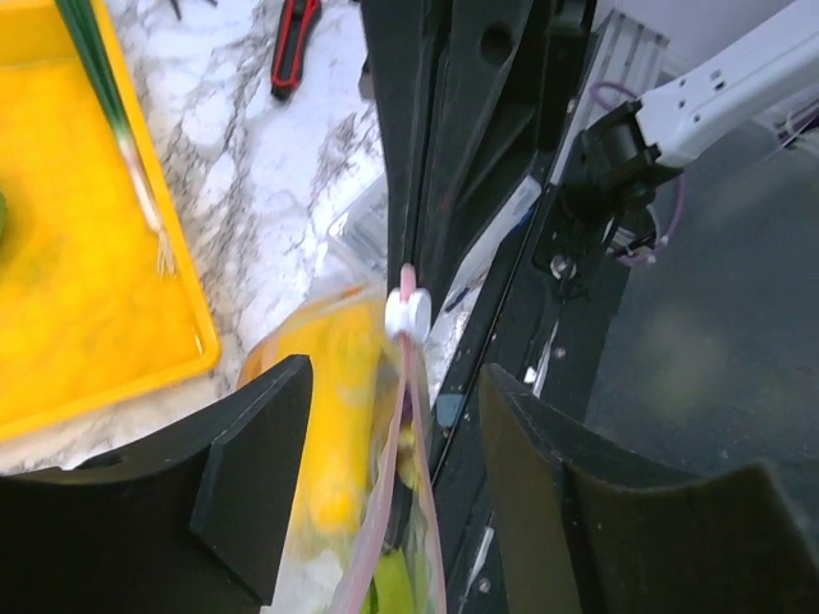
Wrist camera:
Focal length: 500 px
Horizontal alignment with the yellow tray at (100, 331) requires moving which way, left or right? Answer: Left
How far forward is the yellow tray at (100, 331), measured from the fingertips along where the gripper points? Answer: Roughly 18.8 centimeters
